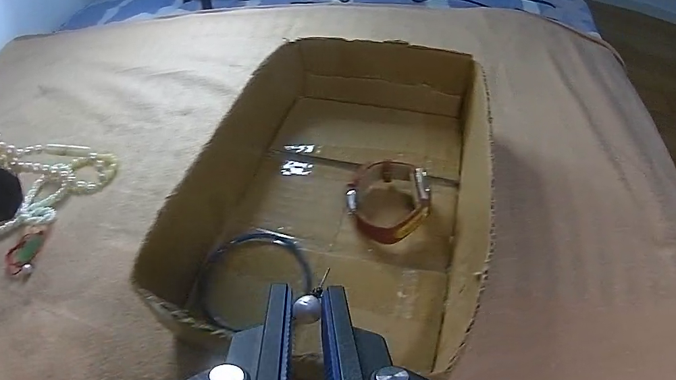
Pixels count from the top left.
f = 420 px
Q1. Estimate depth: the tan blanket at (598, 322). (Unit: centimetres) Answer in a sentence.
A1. From the viewpoint of this photo, the tan blanket at (598, 322) is 20.7 cm away.

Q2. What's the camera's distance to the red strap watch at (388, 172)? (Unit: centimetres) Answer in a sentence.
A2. Relative to the camera, the red strap watch at (388, 172) sits at a depth of 29.4 cm.

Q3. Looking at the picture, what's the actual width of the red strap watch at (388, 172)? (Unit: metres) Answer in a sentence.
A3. A grasp on the red strap watch at (388, 172) requires a jaw opening of about 0.056 m.

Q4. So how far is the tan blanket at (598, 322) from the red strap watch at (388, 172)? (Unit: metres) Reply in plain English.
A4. Straight-line distance, the tan blanket at (598, 322) to the red strap watch at (388, 172): 0.184 m.

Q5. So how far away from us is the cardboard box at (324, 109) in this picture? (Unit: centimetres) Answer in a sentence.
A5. Seen from the camera, the cardboard box at (324, 109) lies at a depth of 37.1 cm.

